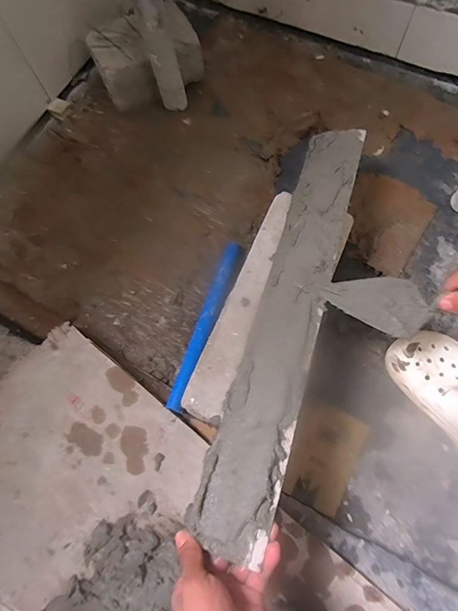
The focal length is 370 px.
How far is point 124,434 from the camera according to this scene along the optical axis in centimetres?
52.4

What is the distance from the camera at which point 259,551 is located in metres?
0.341

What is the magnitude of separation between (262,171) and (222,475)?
53.3cm

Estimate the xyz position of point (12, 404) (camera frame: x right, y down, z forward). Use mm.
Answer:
(-319, 146, 549)

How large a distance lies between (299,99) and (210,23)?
306 mm

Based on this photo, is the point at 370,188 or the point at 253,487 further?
the point at 370,188

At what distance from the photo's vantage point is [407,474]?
0.532m

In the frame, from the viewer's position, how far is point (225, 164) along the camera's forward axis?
0.711 m

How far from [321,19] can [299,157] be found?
313mm

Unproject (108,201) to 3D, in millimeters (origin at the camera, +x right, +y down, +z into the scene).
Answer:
(-231, -199, 713)

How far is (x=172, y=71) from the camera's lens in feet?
2.303

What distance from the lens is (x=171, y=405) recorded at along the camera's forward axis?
533 mm

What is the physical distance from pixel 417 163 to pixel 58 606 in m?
0.879

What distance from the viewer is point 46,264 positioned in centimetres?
68.4

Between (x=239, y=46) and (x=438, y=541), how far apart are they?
981 mm

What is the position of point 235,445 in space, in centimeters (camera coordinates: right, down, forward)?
(0.7, 14.8, 39.5)

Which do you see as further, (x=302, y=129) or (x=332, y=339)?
(x=302, y=129)

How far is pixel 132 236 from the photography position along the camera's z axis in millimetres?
688

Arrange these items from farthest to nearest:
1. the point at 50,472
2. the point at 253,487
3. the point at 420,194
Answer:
the point at 420,194, the point at 50,472, the point at 253,487

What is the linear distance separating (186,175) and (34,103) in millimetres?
363

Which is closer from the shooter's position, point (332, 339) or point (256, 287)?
point (256, 287)

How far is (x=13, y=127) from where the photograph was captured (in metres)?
0.761

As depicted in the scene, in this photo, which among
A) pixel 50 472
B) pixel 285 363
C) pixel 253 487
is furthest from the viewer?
pixel 50 472
